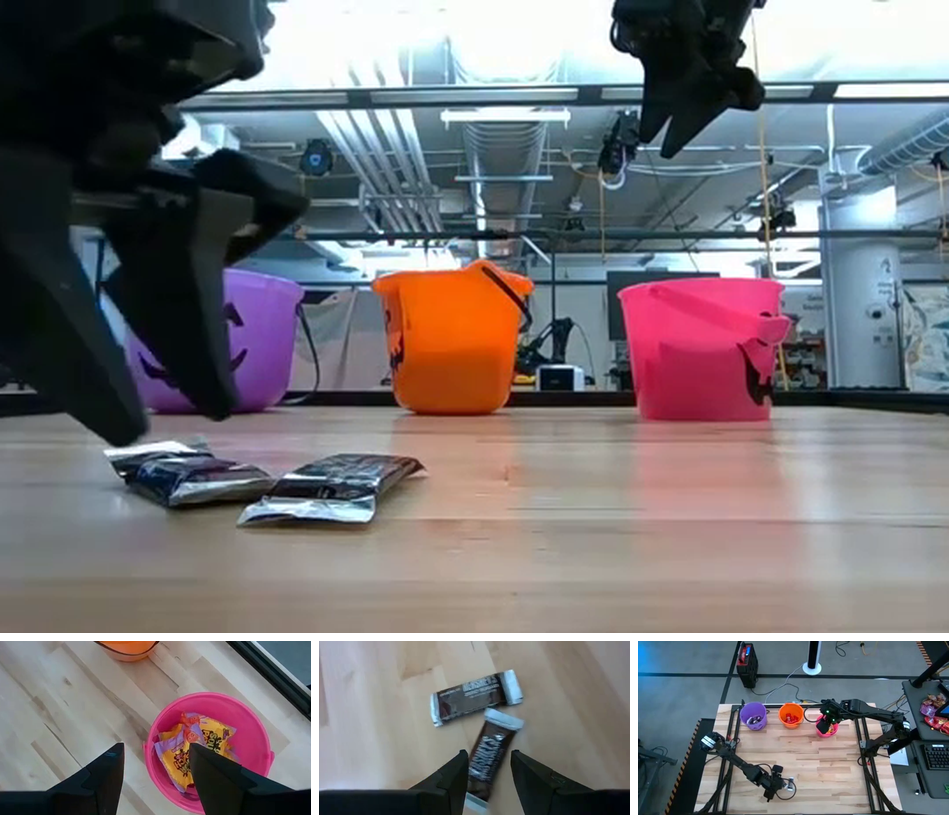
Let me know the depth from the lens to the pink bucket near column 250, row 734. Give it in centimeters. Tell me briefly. 25.4 centimetres or so.
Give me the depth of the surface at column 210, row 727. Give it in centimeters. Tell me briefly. About 28.1 centimetres.
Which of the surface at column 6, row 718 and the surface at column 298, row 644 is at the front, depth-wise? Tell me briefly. The surface at column 6, row 718 is closer.
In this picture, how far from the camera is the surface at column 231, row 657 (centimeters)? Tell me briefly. Depth: 36.1 centimetres.
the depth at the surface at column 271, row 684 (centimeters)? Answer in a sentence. The camera is 35.6 centimetres from the surface at column 271, row 684.
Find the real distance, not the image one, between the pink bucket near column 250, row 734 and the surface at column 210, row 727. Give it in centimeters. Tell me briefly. Around 5.2 centimetres.
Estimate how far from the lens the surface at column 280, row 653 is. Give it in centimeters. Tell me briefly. Roughly 124.5 centimetres.
